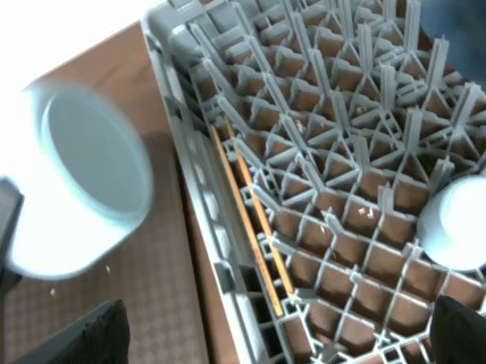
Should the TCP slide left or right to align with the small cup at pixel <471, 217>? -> Right
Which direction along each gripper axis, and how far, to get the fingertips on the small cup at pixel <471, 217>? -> Right 0.139 metres, down 0.056 metres and forward 0.166 metres
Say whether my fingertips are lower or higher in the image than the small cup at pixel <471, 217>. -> Lower
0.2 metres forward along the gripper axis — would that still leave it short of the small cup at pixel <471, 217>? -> No
